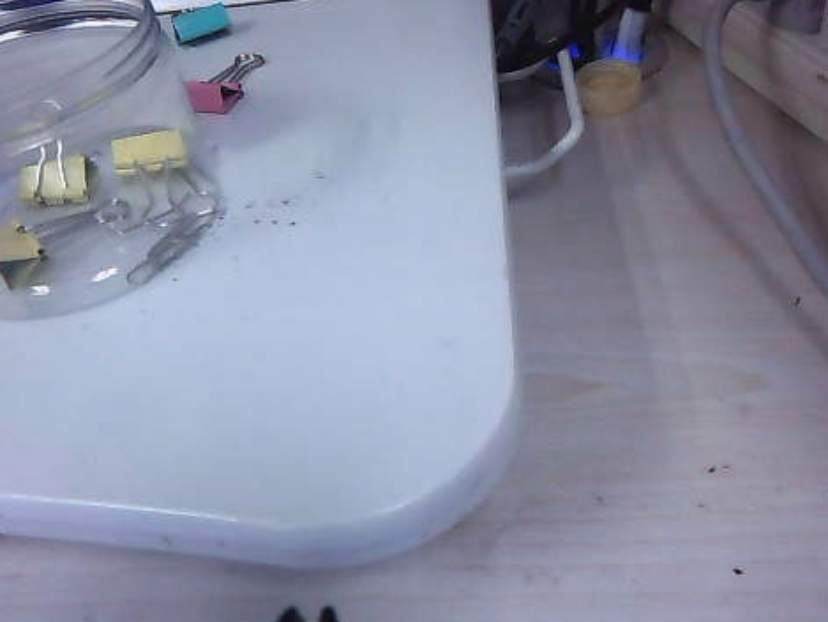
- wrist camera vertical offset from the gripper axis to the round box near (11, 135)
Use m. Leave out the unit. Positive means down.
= -0.005
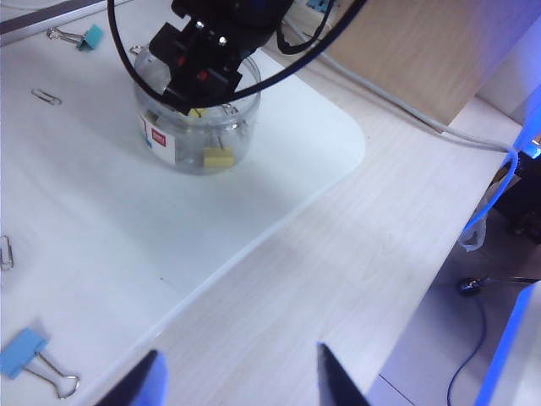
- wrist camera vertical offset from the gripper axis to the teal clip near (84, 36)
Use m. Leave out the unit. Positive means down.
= -0.040
